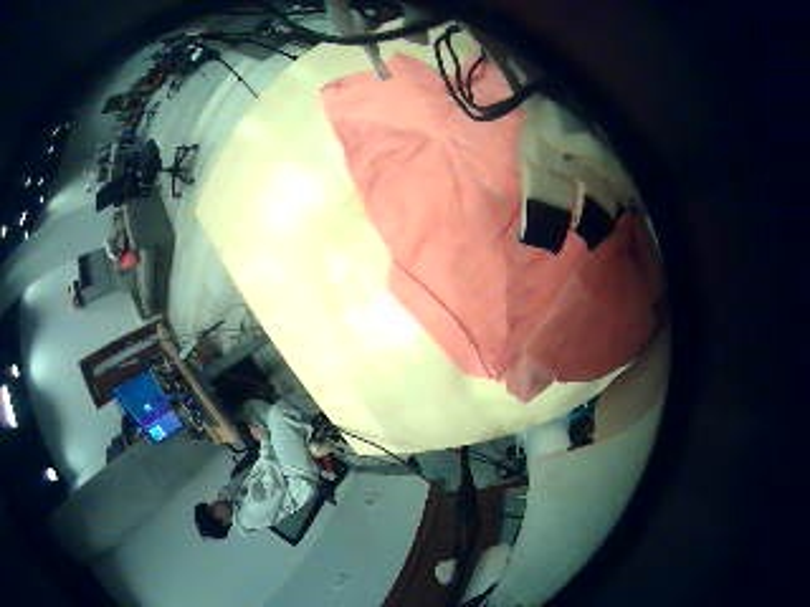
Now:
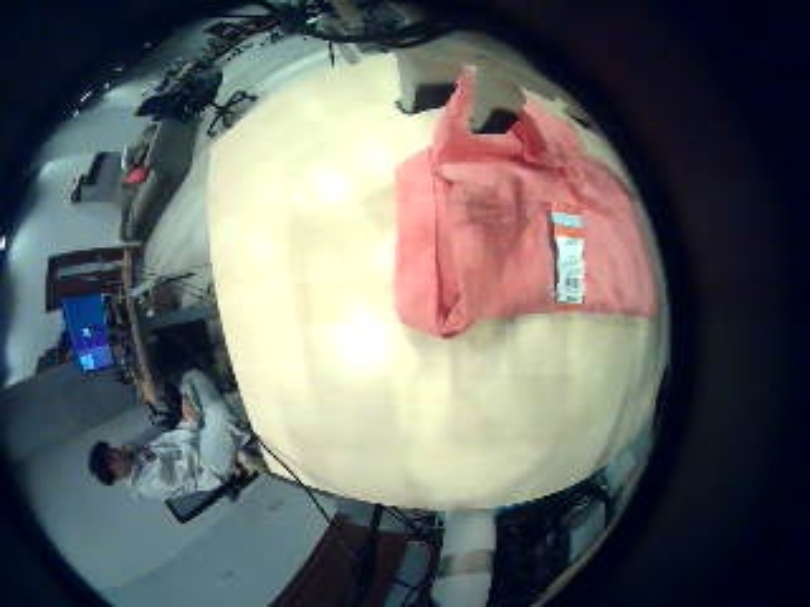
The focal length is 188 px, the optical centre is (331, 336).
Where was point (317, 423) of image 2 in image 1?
[383, 390]
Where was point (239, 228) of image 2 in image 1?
[257, 263]
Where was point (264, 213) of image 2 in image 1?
[272, 243]
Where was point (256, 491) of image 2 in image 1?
[351, 488]
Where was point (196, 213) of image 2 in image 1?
[201, 269]
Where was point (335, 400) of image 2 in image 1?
[390, 364]
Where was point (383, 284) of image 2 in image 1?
[387, 256]
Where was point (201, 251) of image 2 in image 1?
[222, 298]
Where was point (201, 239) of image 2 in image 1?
[217, 287]
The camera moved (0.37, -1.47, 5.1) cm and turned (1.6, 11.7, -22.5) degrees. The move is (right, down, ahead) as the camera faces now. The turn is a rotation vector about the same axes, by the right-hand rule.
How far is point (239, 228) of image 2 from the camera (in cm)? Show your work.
Same point in image 1: (257, 263)
Lens distortion: too large to triangulate
Depth ≈ 25.9 cm
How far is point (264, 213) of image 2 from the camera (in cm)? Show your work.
Same point in image 1: (272, 243)
Lens distortion: too large to triangulate
Depth ≈ 23.2 cm
